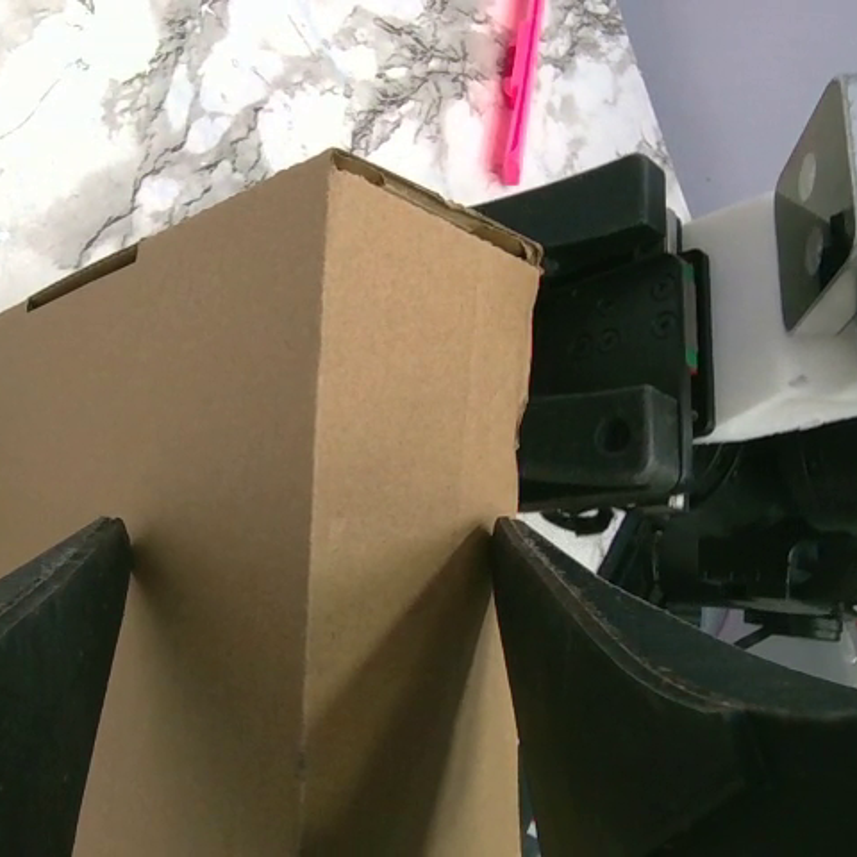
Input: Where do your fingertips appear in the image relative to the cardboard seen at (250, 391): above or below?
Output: In the image, the fingertips are below the cardboard seen at (250, 391).
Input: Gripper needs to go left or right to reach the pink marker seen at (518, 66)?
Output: Right.
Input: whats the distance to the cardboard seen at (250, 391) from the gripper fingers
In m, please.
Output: roughly 0.037 m
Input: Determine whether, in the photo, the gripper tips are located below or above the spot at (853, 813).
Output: In the photo, the gripper tips are above the spot at (853, 813).
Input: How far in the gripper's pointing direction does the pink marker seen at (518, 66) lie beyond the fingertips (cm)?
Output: 40.2 cm along the approach axis.
